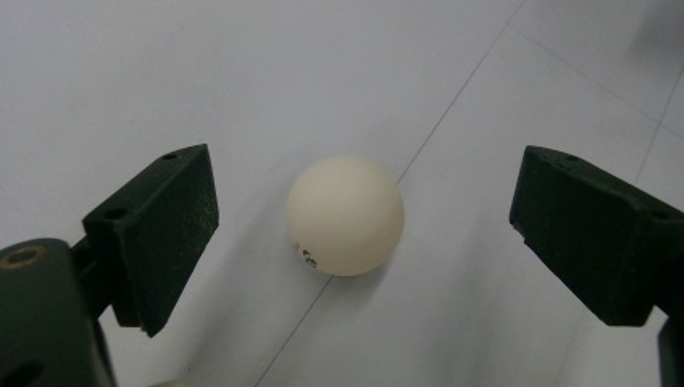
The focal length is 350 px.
dist the cream-white ball at 346,215 to the white table sheet at 202,73 (m): 0.097
the cream-white ball at 346,215-the white table sheet at 202,73 closer to camera: cream-white ball
gripper opening for the cream-white ball at 346,215 (m): 0.036
